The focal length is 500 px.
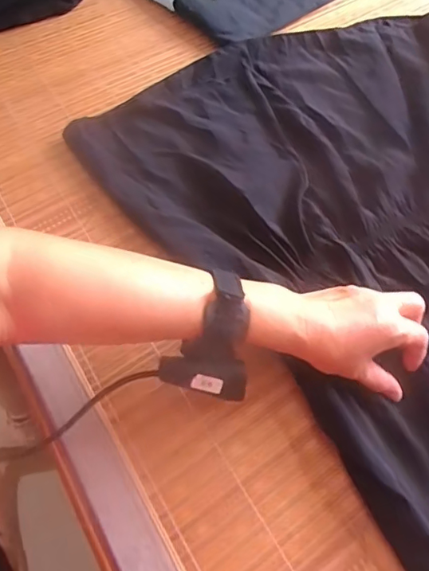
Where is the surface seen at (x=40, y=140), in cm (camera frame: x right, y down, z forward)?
(-20.8, -17.4, 56.1)

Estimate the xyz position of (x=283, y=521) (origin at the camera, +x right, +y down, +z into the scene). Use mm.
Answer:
(52, 176, 440)

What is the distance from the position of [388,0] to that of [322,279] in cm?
50.0

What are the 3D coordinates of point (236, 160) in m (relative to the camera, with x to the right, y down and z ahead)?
(0.024, -0.144, 0.546)

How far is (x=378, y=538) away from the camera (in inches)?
17.36

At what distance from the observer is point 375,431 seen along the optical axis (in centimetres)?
46.1

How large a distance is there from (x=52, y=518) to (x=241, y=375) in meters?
0.71

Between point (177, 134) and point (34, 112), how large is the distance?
18.4 cm

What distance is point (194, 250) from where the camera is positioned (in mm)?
493

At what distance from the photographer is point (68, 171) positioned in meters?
0.54

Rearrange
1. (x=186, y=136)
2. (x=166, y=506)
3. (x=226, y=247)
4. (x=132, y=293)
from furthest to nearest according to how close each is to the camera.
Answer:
1. (x=186, y=136)
2. (x=226, y=247)
3. (x=166, y=506)
4. (x=132, y=293)

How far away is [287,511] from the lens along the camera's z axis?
442 mm

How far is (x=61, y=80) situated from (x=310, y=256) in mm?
388

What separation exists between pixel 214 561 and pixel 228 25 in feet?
1.98

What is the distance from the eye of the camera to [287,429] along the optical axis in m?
0.46

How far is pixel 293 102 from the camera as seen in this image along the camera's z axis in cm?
59.6

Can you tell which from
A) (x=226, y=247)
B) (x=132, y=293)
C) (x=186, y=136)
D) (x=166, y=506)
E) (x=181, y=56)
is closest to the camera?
(x=132, y=293)

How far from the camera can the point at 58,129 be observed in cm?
56.8

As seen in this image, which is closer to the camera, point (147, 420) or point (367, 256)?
point (147, 420)

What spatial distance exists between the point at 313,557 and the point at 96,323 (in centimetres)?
24.8

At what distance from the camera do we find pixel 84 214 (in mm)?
530

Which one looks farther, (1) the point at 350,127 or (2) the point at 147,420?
(1) the point at 350,127

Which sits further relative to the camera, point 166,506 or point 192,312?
point 166,506
